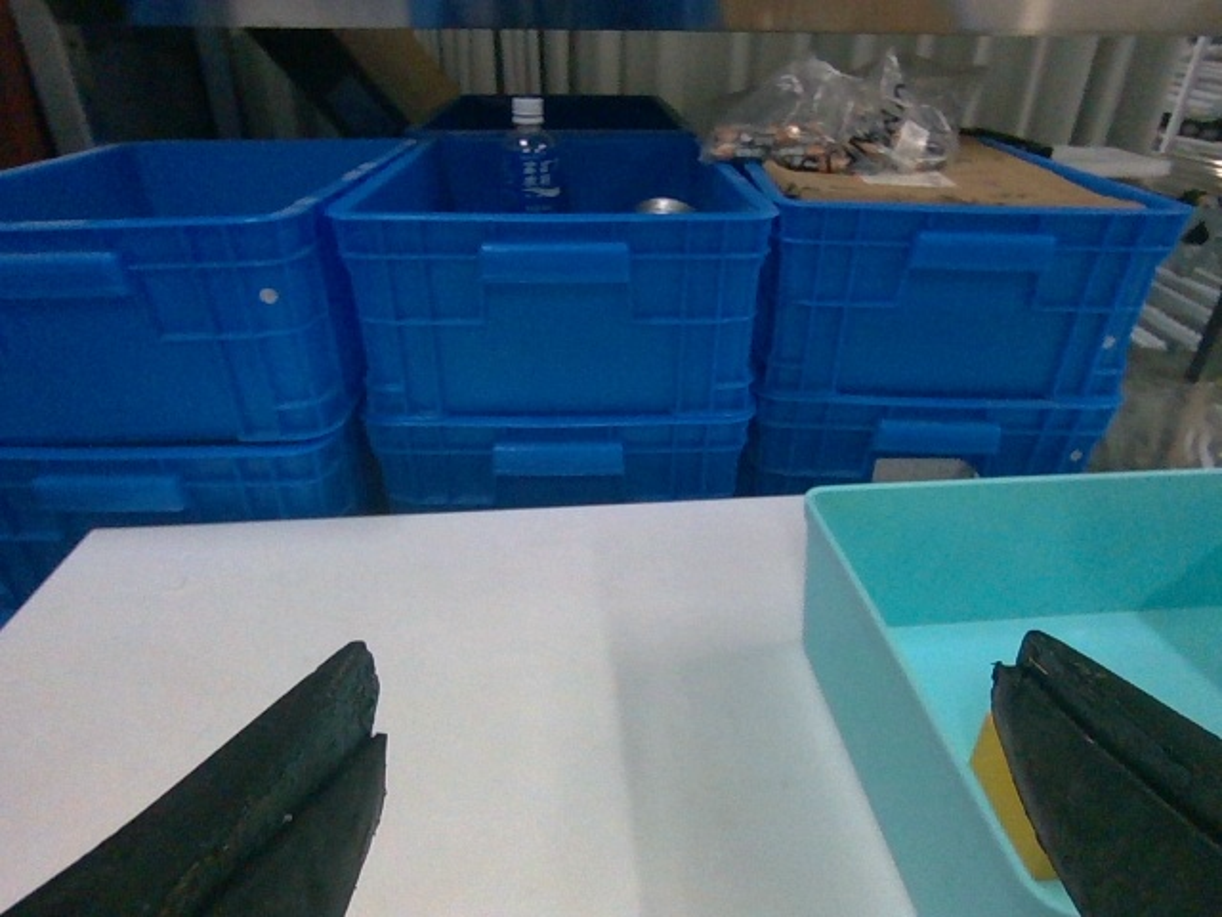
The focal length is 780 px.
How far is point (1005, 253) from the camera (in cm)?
57.8
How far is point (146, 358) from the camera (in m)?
0.523
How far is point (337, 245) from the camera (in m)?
0.559
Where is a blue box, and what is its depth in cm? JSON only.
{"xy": [600, 306], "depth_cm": 56.6}
